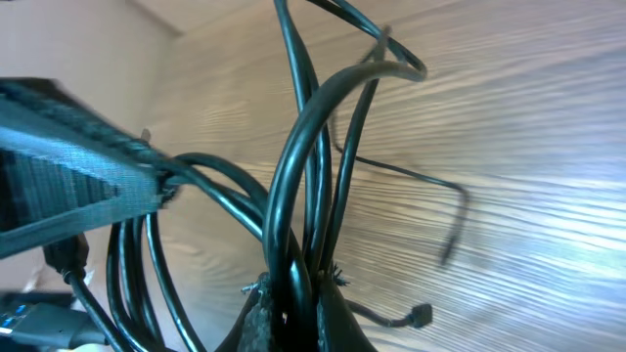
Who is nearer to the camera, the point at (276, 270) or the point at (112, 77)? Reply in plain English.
Comparing the point at (276, 270) with the point at (112, 77), the nearer to the camera is the point at (276, 270).
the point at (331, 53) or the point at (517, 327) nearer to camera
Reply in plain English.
Looking at the point at (331, 53) and the point at (517, 327), the camera sits closer to the point at (517, 327).
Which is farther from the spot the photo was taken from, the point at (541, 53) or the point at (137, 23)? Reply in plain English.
Of the pair the point at (541, 53) and the point at (137, 23), the one farther out is the point at (137, 23).
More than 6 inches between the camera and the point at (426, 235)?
Yes
